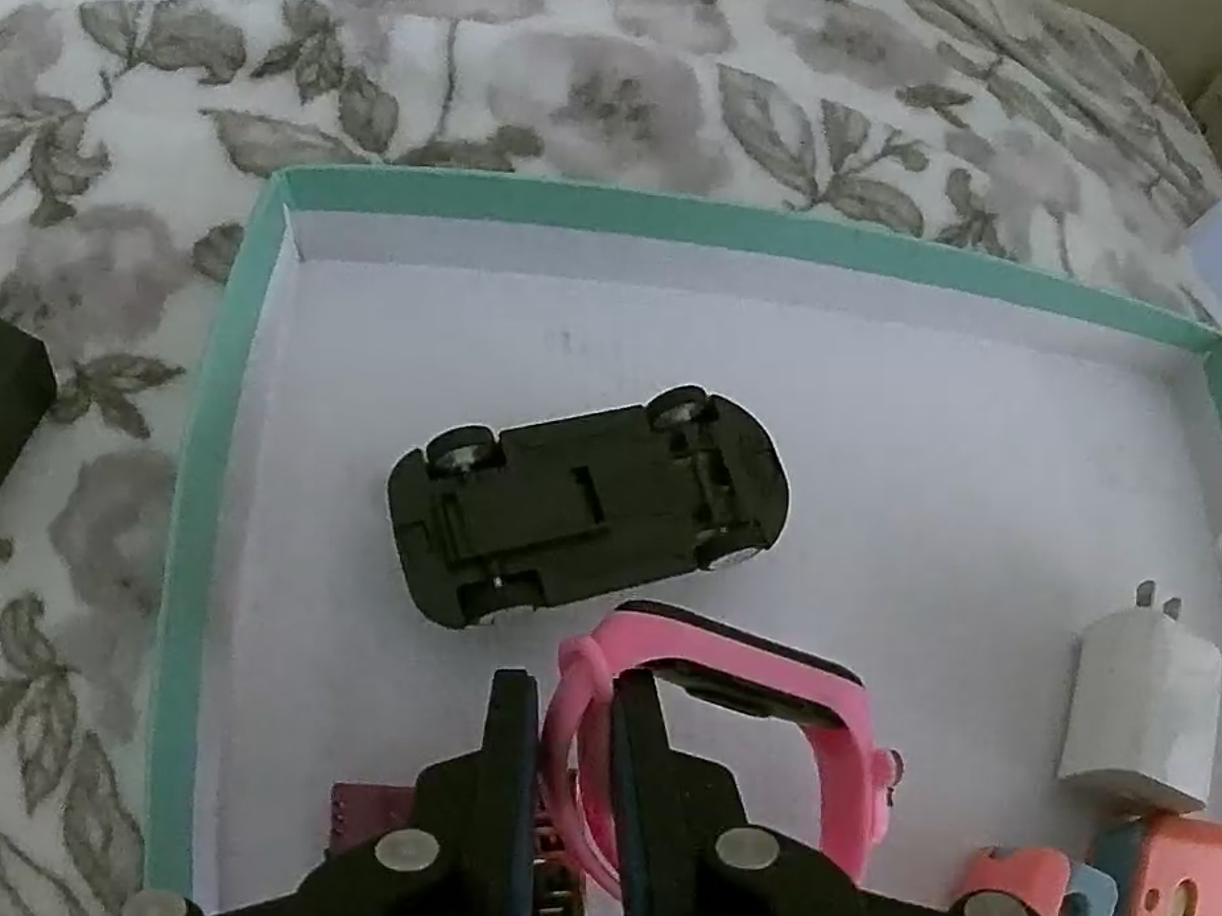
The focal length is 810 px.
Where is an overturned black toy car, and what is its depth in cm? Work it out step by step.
Position in the image: (589, 506)
Endpoints: (394, 542), (778, 460)
Size in pixels = √((778 − 394)² + (542 − 460)²) = 393 px
True size ≈ 7.4 cm
Distance from the camera = focal length × true size / size in pixels = 810 × 7.4 / 393 = 15.3 cm
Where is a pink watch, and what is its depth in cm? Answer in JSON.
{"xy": [740, 743], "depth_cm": 15.6}
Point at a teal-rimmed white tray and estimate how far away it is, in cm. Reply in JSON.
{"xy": [226, 321], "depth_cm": 14.3}
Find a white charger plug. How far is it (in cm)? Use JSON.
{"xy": [1143, 704], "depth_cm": 14.5}
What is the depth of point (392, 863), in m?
0.08
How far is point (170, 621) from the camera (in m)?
0.12
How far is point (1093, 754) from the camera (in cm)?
15.2
